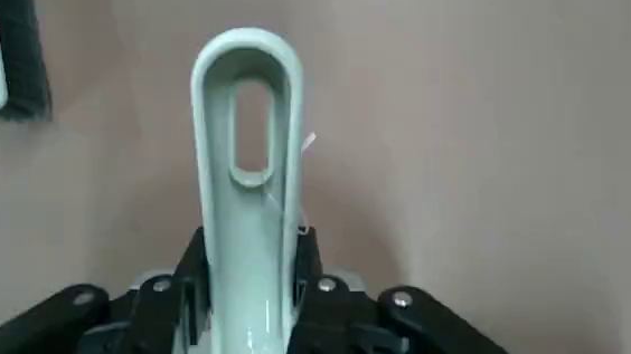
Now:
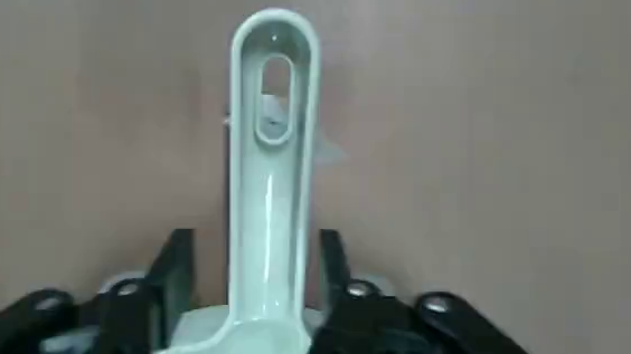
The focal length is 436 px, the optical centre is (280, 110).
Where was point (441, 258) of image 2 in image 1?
out of view
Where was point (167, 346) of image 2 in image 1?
on the gripper
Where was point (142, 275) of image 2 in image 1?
on the gripper
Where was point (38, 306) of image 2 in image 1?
on the gripper
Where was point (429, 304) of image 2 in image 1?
on the gripper
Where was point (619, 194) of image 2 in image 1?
out of view
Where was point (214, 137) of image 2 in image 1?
out of view
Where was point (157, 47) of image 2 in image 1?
out of view
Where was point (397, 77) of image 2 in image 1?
out of view
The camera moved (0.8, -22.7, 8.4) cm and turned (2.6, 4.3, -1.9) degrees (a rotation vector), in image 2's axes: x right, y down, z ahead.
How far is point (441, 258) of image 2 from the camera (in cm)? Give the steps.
Same point in image 1: out of view, so can't triangulate
Depth by eye ≈ 23.3 cm
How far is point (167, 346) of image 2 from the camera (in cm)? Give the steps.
Same point in image 1: it moves with the camera, so can't triangulate
Depth by eye ≈ 11.9 cm
